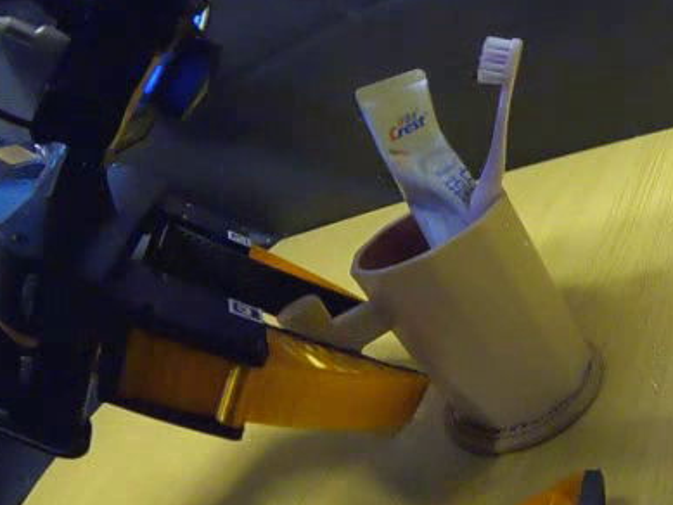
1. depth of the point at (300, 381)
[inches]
roughly 8.2 inches
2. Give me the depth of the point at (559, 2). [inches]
roughly 16.9 inches
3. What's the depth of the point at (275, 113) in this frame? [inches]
roughly 27.8 inches
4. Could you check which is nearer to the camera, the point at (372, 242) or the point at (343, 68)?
the point at (372, 242)
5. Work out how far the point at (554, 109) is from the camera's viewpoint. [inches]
roughly 20.4 inches
